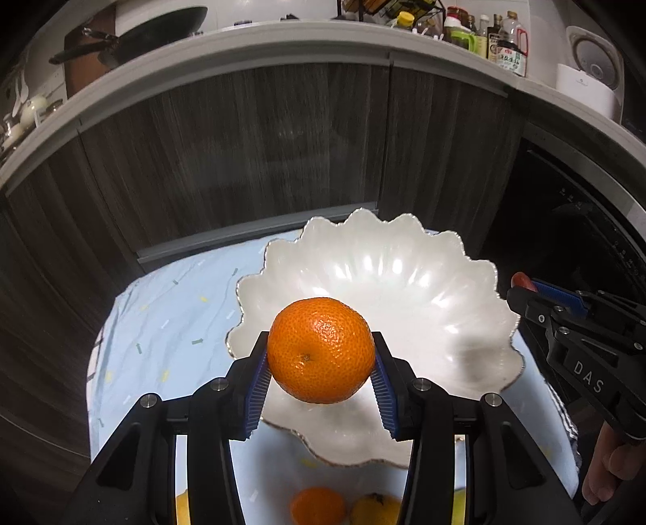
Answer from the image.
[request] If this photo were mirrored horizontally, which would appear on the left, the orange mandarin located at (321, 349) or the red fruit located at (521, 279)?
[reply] The red fruit
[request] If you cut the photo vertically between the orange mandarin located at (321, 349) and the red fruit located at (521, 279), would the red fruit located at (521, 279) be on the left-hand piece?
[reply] No
